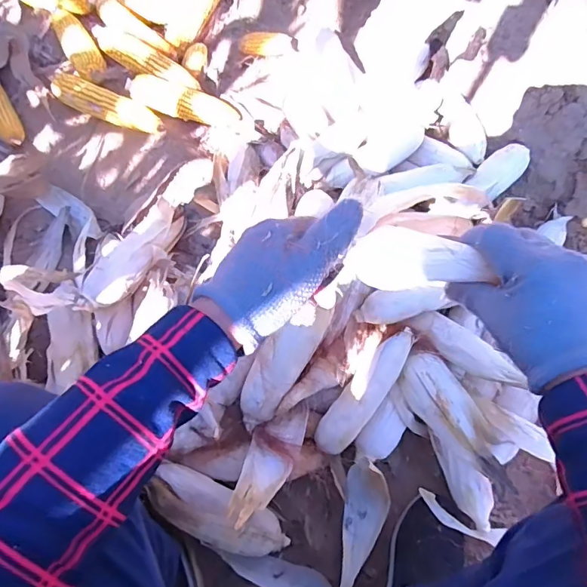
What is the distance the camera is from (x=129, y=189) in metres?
0.778

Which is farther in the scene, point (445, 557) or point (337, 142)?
point (337, 142)

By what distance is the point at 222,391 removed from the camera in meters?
0.599

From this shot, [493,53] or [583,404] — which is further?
[493,53]

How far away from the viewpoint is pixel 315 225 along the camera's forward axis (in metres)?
0.289

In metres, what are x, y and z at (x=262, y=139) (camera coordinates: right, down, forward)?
(-0.053, -0.261, 0.776)

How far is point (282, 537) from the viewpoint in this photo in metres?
0.613

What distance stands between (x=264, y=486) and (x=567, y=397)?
0.376 m

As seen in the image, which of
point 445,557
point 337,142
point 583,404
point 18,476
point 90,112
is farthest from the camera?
point 90,112

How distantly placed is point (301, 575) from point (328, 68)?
0.781 metres

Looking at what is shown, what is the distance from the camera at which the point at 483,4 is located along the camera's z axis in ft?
2.520

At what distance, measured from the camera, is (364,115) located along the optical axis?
734 mm

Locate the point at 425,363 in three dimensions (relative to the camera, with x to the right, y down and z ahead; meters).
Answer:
(0.180, 0.095, 0.624)

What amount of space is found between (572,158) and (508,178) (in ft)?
0.339

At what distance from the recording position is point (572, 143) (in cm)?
71.0

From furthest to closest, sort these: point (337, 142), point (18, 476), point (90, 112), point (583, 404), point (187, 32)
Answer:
point (187, 32)
point (90, 112)
point (337, 142)
point (583, 404)
point (18, 476)

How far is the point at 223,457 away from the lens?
0.594 m

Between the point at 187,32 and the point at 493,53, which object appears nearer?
the point at 493,53

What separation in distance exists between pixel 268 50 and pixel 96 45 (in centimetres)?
30.9

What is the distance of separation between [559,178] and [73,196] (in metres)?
0.806

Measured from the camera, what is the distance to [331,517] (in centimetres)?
63.8

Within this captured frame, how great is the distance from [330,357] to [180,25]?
70.9 centimetres

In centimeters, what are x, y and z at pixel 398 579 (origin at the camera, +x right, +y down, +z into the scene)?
(13.6, 36.9, 58.9)
